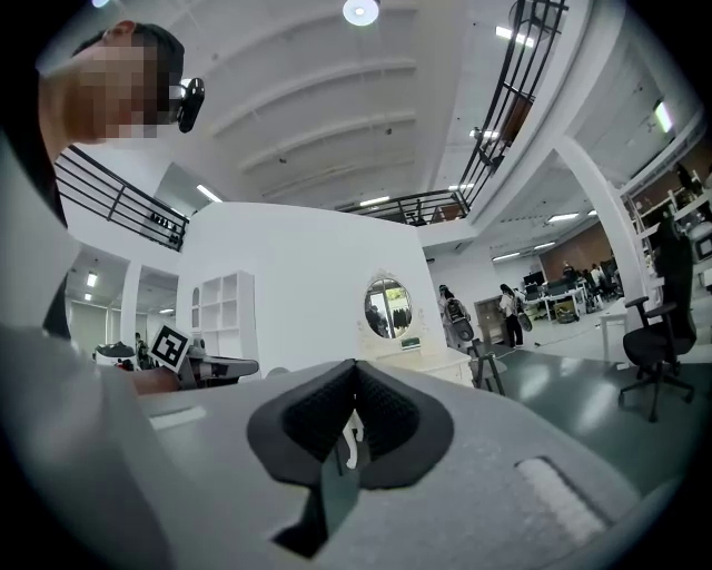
* **farther target (pixel (432, 224), the dressing table at (423, 357)):** Pixel (432, 224)
* **pixel (432, 224) ↔ the dressing table at (423, 357) distance:** 2.8 m
* **measured depth of pixel (249, 263):** 1.9 m
* **pixel (241, 156) z distance from camera:** 3.5 m
* **pixel (452, 283) to pixel (495, 189) depth separation:** 2.0 m
